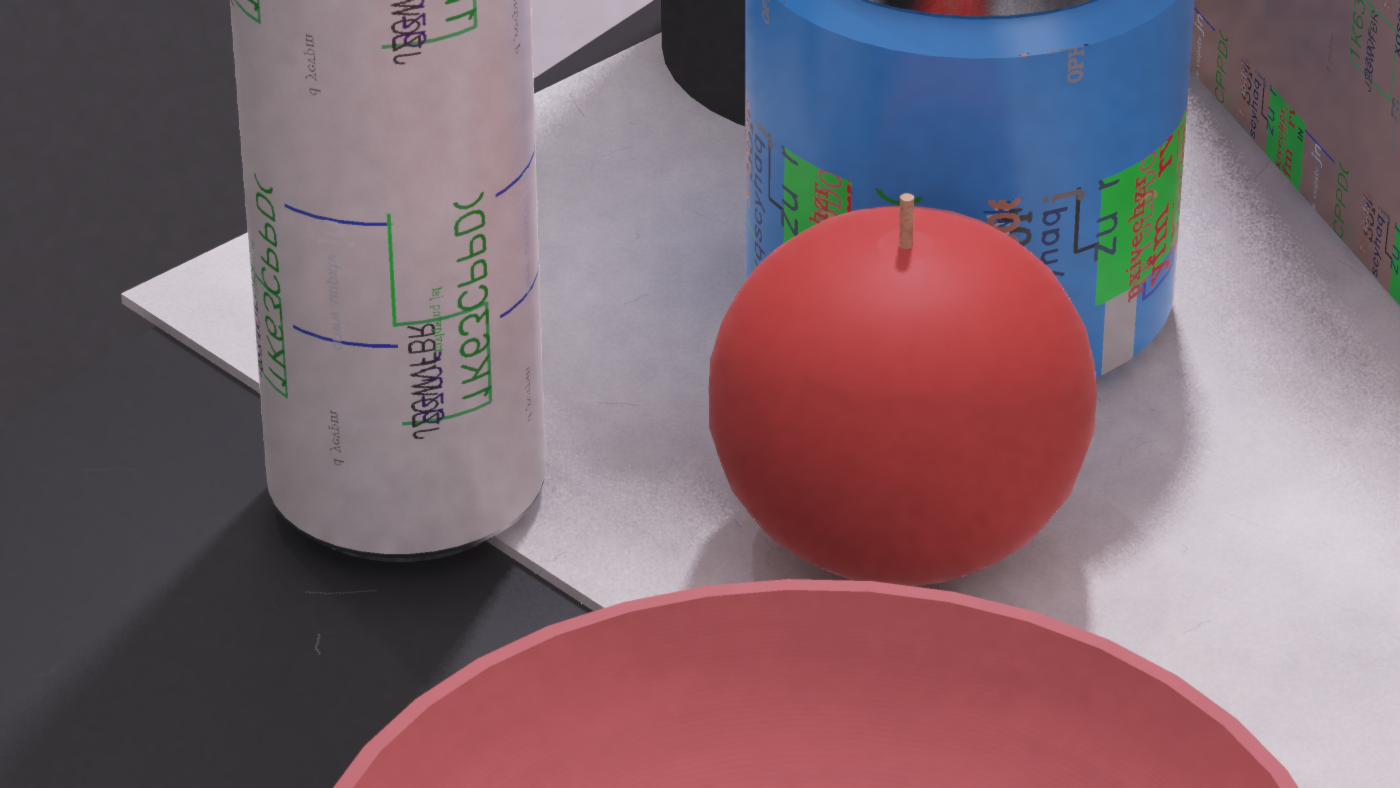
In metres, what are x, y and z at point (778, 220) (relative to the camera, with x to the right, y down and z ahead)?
(0.015, -0.034, 0.842)

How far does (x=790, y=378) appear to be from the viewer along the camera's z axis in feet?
2.52

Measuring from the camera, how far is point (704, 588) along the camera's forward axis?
743mm

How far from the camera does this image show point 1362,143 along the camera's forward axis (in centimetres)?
87.8

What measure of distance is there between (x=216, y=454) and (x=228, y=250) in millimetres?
69

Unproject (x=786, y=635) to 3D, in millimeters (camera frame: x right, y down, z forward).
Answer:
(15, 42, 744)

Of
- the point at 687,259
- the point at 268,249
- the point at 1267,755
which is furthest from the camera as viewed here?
the point at 687,259

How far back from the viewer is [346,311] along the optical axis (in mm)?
773

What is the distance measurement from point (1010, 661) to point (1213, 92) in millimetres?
243

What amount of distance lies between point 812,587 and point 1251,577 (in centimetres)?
10.3

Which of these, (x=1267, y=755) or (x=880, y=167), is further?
(x=880, y=167)

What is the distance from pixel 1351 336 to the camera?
2.852 ft

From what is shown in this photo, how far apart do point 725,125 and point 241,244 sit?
11.1 centimetres

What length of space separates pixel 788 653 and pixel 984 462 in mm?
52

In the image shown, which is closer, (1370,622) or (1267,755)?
(1267,755)

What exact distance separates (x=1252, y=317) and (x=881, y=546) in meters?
0.14

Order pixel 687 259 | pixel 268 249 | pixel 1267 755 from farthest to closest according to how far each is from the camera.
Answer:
1. pixel 687 259
2. pixel 268 249
3. pixel 1267 755

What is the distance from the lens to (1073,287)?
831mm

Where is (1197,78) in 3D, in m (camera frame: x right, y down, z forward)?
(0.110, -0.070, 0.952)

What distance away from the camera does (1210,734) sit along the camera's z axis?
714 millimetres

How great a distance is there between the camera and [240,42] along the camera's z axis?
2.486 ft

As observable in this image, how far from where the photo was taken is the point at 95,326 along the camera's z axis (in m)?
1.44
